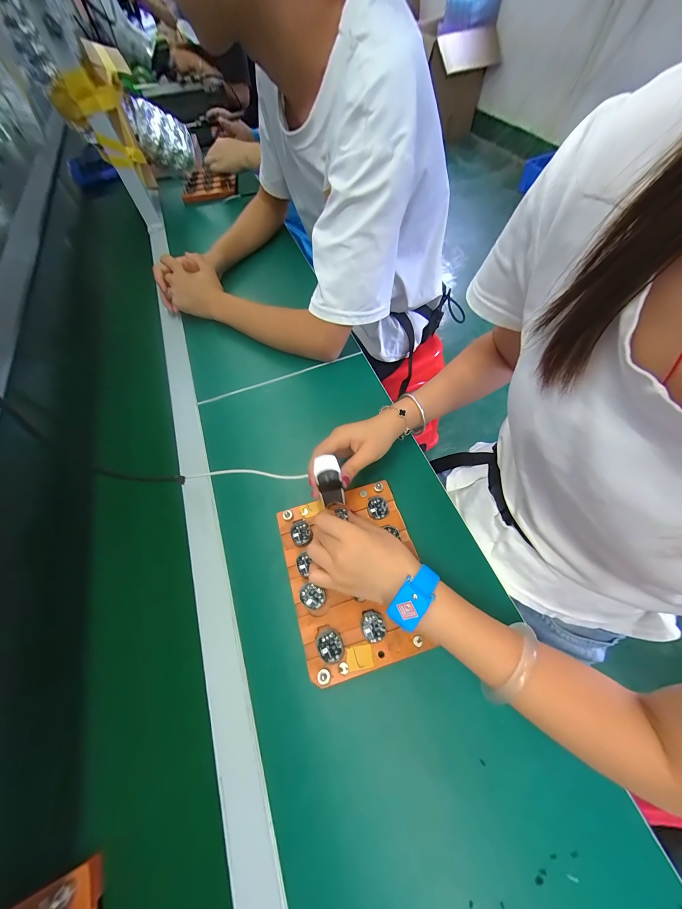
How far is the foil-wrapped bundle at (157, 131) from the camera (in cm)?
78.4
